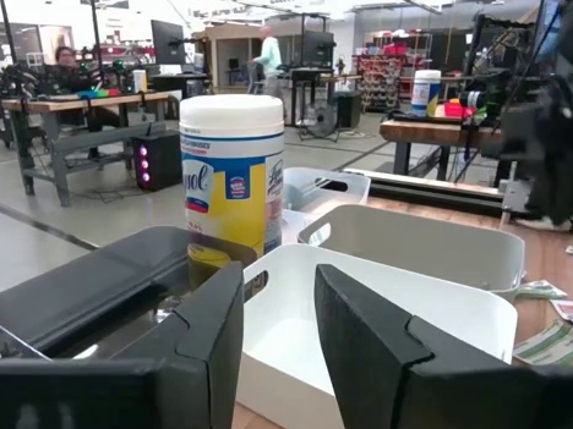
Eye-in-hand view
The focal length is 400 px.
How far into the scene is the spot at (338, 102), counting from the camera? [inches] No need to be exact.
About 215 in.
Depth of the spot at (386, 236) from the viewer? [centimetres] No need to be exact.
About 50 cm.
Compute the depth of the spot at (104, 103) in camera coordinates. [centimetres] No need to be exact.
About 301 cm.
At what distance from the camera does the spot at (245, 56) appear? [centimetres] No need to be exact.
About 527 cm.
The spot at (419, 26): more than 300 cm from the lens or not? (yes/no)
Yes.
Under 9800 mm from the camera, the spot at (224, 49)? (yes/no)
Yes.
